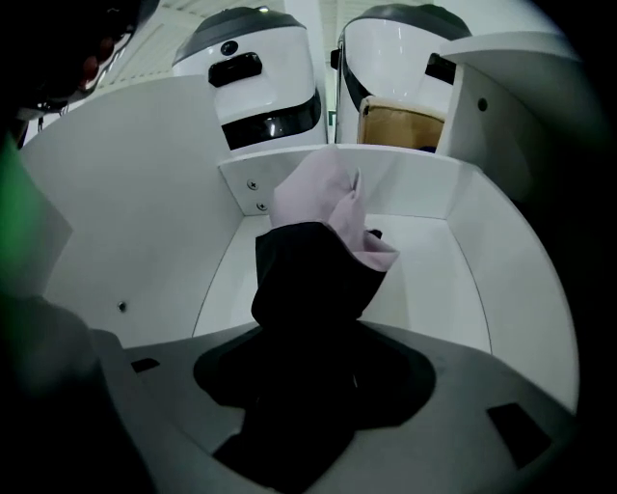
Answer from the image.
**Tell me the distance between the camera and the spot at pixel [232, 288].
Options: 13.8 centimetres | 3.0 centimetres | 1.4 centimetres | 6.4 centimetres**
13.8 centimetres

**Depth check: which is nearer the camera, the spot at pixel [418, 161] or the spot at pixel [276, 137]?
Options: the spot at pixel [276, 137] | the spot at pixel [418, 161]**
the spot at pixel [418, 161]

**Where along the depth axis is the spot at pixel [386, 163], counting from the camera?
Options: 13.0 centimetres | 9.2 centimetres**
13.0 centimetres

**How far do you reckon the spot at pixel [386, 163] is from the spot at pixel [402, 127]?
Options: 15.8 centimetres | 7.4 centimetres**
15.8 centimetres

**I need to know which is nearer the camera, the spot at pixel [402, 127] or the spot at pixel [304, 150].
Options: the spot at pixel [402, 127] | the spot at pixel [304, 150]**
the spot at pixel [304, 150]

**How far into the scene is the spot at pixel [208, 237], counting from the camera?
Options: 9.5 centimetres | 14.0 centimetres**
14.0 centimetres

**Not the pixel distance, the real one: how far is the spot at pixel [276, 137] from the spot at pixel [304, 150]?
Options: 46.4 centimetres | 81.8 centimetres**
46.4 centimetres

